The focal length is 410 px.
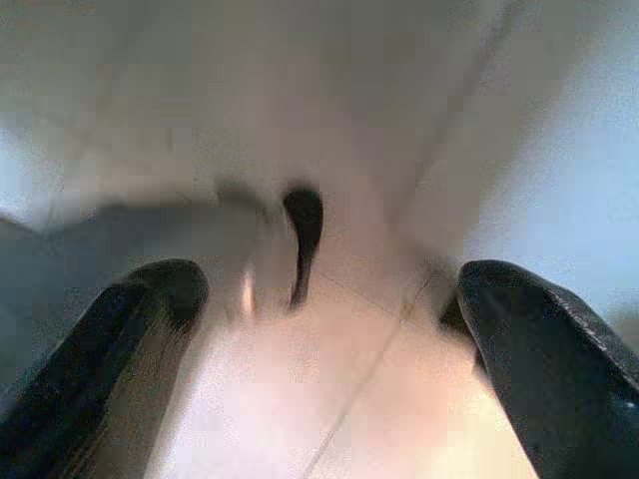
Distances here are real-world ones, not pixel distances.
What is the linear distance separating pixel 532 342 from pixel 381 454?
63.3cm

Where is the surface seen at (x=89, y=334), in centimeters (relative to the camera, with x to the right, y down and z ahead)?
(-3.7, 1.6, 6.5)

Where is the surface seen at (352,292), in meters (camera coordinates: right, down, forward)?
(0.050, 0.087, 0.605)

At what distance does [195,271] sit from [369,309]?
0.526 m

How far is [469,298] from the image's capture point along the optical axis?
0.099 metres

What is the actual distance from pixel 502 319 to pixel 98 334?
0.252 feet

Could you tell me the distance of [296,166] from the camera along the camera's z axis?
0.596 metres

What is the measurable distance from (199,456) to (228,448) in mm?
52

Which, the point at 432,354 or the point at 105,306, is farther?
the point at 432,354

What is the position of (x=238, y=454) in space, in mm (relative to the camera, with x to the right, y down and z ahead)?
(-131, 355, 649)

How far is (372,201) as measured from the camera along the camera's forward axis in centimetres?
58.4

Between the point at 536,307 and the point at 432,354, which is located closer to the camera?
the point at 536,307

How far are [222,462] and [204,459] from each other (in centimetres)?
3.1

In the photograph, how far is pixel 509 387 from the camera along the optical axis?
0.084 meters

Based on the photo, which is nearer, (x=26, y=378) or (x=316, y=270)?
(x=26, y=378)

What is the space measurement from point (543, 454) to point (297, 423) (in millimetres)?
622

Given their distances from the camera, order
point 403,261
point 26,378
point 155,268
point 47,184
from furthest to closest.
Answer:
point 47,184
point 403,261
point 155,268
point 26,378

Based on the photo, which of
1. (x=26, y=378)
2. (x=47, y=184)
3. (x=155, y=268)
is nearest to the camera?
(x=26, y=378)

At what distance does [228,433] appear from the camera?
652mm

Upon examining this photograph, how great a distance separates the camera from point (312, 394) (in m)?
0.628

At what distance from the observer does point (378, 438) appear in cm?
61.8

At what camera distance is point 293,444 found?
0.640m

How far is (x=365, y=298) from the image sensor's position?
1.980 ft
